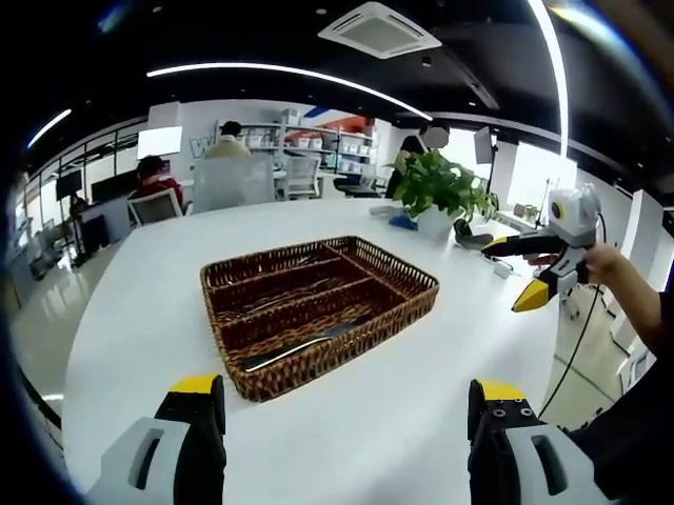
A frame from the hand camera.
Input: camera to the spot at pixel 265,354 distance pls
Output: 249 millimetres
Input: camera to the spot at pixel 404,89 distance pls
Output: 3260 millimetres
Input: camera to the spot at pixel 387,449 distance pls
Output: 161 millimetres
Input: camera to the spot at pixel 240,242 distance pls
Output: 550 millimetres
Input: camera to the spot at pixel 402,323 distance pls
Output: 317 millimetres
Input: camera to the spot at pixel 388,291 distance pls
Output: 347 millimetres
